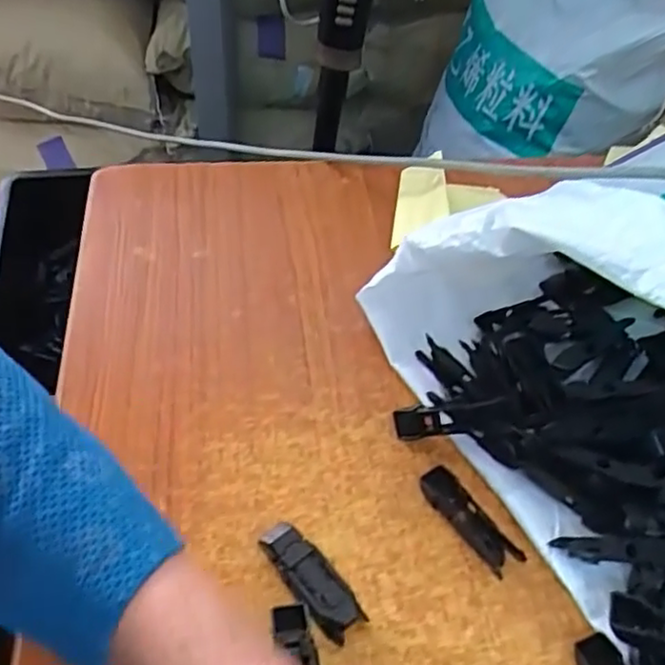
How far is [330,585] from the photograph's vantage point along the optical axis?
338 mm

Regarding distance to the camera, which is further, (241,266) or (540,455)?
(241,266)

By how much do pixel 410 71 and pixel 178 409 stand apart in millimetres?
1036

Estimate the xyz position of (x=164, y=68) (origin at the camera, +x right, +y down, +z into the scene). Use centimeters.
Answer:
(-29.8, -46.8, 118.0)

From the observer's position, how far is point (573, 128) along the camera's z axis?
78.8cm

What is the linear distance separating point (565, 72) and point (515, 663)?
64.8 cm

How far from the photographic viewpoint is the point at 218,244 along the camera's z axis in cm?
50.1

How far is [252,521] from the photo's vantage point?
369 mm

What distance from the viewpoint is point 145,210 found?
0.523 m

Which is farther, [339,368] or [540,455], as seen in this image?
[339,368]

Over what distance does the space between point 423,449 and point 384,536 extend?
0.203 ft

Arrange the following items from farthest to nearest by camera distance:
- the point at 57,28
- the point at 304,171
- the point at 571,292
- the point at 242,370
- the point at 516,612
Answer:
the point at 57,28, the point at 304,171, the point at 571,292, the point at 242,370, the point at 516,612

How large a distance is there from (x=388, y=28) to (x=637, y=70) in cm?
56.8

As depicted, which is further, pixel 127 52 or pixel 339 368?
pixel 127 52

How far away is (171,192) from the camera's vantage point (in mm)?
531

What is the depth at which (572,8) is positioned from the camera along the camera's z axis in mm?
826

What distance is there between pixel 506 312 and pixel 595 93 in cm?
41.9

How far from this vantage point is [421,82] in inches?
50.56

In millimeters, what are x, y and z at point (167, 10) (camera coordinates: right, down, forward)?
(-298, -580, 1201)

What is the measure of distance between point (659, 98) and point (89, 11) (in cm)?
91.4

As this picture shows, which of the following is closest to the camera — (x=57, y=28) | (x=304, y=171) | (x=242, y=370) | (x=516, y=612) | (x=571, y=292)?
(x=516, y=612)

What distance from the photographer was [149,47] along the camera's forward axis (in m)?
1.150

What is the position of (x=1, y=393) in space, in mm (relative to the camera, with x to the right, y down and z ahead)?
(-130, 24, 262)
